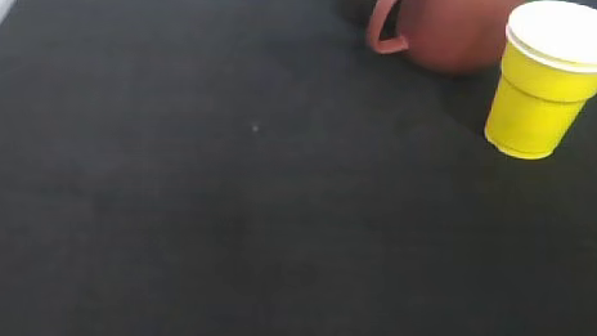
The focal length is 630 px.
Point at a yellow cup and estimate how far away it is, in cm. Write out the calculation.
Location: (550, 77)
Endpoints: (537, 159), (570, 2)
Size in pixels = sqrt((570 - 537)**2 + (159 - 2)**2) = 160 px
Physical size ~ 10.4 cm
Depth = focal length * physical size / size in pixels = 630 * 10.4 / 160 = 41.0 cm
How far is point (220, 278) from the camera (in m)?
0.357
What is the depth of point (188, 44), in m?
0.521
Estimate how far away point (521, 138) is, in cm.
42.4
